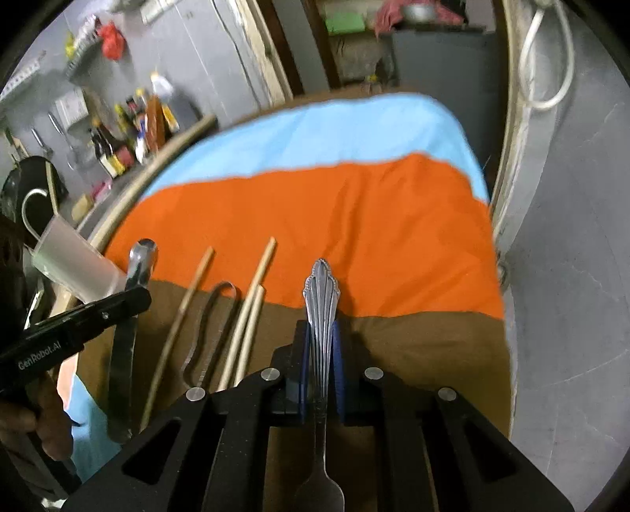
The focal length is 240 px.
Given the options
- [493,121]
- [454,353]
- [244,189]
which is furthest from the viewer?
[493,121]

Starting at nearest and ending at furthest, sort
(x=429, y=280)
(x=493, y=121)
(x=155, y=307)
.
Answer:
(x=429, y=280) < (x=155, y=307) < (x=493, y=121)

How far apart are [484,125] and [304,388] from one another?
1196mm

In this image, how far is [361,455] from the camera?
0.303 feet

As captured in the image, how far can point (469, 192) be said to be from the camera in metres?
0.19

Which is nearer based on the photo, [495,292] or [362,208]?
[495,292]

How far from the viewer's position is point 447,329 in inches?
4.78

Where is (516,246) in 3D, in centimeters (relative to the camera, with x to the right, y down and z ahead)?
(81.4, -7.9, 73.7)

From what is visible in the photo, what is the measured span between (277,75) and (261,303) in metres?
0.68

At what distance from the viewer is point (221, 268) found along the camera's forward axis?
193 mm

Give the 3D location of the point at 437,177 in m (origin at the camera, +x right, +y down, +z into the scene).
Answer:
(0.107, -0.078, 0.186)

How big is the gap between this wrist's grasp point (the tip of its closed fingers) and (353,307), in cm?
3.0

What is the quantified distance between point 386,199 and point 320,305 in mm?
113

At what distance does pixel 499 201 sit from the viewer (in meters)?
0.68

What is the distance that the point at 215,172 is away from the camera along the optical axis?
29.2 centimetres

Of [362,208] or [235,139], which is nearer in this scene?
[362,208]

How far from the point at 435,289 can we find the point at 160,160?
26.75 inches

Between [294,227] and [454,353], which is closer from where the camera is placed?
[454,353]

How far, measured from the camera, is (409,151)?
21.0 centimetres

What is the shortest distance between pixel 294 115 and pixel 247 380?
357 millimetres

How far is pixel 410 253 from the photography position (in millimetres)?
157

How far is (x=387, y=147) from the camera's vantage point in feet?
0.73

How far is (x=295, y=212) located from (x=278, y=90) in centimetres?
58.7

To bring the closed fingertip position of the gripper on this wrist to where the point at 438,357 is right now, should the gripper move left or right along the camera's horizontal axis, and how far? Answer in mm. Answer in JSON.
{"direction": "right", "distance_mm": 66}

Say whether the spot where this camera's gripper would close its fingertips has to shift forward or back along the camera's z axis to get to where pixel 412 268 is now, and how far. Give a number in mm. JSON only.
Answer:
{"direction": "forward", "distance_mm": 21}

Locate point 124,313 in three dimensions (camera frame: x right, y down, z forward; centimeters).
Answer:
(-13.0, 3.2, 12.3)

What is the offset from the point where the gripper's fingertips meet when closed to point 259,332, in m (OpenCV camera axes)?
(-0.038, 0.007, 0.020)
